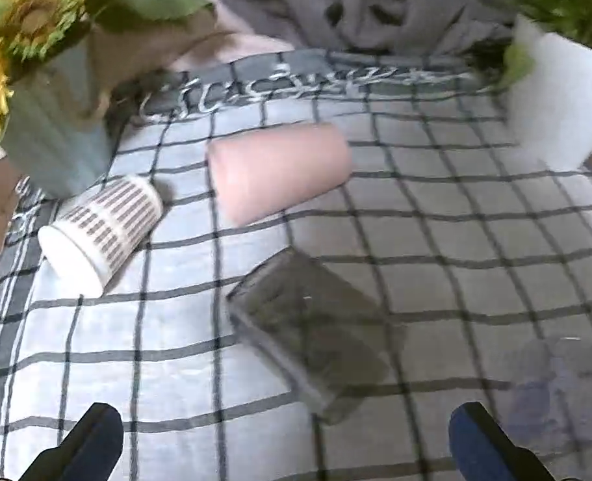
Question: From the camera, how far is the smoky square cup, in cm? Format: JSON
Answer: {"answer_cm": 26.5}

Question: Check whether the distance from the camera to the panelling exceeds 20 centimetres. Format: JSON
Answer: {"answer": null}

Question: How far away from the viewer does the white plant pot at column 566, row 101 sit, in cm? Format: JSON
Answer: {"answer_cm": 31.6}

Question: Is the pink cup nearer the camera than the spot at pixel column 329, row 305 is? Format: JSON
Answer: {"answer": false}

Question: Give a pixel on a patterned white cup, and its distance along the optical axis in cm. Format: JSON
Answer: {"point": [101, 232], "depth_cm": 27.8}

